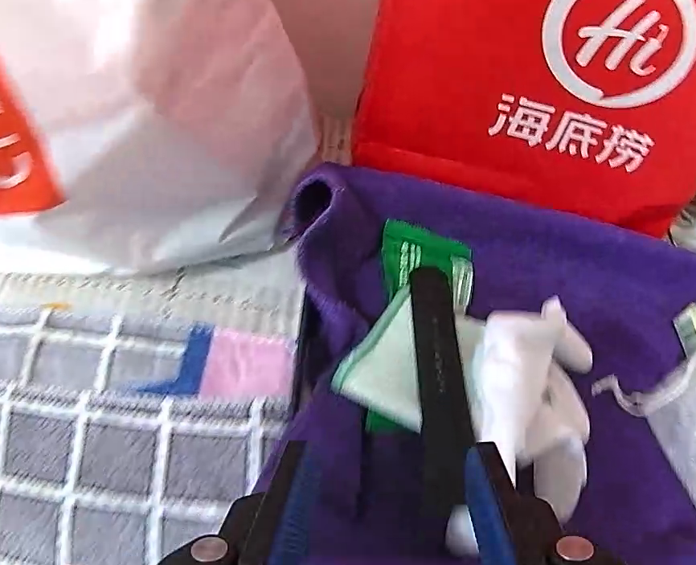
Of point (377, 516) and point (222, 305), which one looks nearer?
point (377, 516)

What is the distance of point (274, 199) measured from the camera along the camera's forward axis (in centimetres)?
25.0

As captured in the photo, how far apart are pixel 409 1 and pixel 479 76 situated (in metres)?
0.052

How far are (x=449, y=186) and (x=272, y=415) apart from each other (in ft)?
0.518

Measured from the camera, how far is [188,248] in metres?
0.230

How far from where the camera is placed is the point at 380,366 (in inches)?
8.40

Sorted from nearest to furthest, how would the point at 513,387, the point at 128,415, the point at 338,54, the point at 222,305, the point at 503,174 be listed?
the point at 513,387 → the point at 128,415 → the point at 222,305 → the point at 503,174 → the point at 338,54

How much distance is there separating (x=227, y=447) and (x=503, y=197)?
0.202 metres

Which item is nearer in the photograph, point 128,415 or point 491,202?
point 128,415

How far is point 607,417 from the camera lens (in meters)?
0.235

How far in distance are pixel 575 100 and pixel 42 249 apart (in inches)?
10.85

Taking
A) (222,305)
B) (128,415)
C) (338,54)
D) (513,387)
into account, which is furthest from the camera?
(338,54)

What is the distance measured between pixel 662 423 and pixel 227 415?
0.766ft

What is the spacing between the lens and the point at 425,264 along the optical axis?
0.883 feet

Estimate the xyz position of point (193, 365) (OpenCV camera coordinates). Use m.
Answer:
(-0.074, 0.038, 0.225)

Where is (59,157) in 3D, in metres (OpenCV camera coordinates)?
(-0.102, -0.046, 0.150)

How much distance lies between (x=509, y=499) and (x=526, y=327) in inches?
4.68

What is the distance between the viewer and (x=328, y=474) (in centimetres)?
17.5

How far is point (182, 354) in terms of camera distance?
0.745 feet

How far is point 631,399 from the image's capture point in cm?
24.2

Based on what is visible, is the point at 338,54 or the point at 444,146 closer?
the point at 444,146

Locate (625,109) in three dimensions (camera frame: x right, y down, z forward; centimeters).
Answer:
(14.3, -9.5, 22.1)

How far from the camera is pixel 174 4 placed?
130 mm
